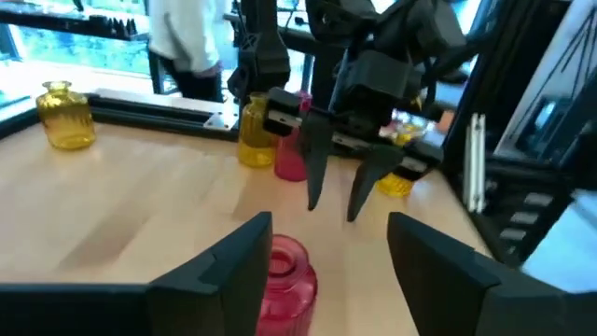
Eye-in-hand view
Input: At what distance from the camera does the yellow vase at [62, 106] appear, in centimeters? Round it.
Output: 43 centimeters
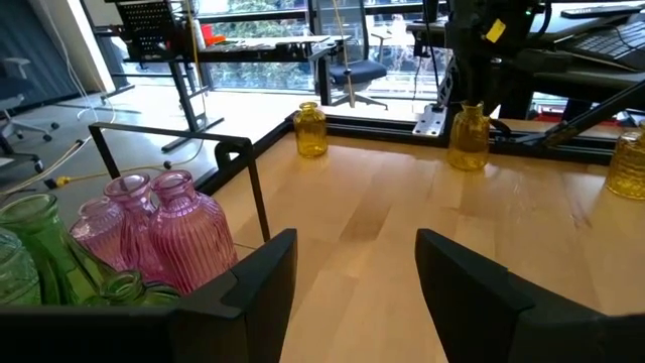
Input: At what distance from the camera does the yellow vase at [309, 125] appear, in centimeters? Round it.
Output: 61 centimeters
